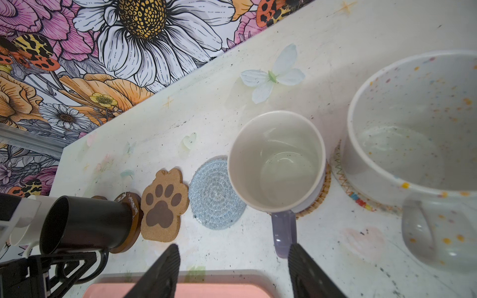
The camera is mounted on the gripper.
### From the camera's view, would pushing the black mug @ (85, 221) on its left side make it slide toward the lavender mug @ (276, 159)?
yes

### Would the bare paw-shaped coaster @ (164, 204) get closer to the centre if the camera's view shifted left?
yes

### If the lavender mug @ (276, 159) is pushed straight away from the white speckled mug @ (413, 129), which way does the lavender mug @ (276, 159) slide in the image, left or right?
left

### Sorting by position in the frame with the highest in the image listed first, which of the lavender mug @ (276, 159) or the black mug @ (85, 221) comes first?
the lavender mug

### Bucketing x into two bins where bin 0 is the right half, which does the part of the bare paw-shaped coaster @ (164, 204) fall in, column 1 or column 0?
column 1

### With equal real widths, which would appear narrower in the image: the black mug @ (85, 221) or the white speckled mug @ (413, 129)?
the black mug

